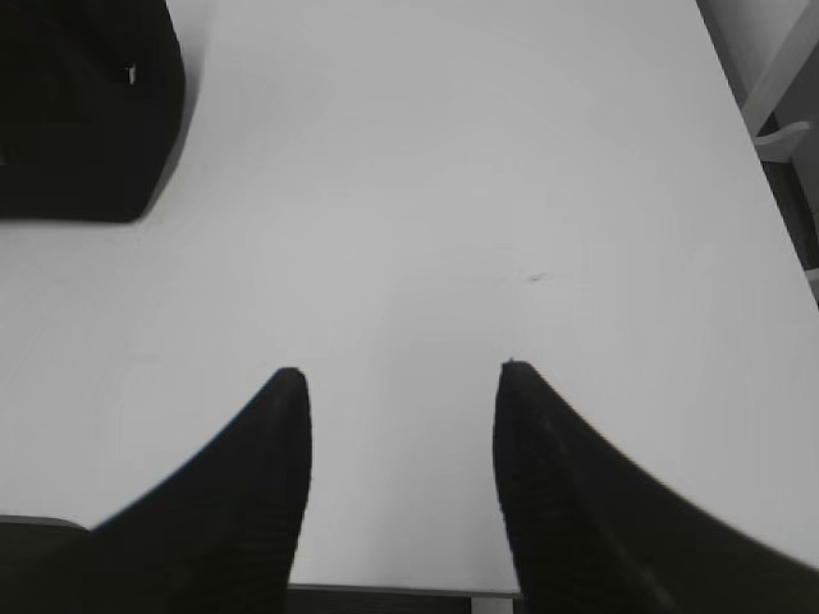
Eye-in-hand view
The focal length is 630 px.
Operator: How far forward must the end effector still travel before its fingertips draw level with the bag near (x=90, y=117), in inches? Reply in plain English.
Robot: That'd be 10.6 inches.
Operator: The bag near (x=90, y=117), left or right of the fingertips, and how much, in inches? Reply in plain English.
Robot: 6.8 inches left.
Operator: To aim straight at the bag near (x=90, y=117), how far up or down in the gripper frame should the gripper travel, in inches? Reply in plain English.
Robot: About 0.4 inches up.
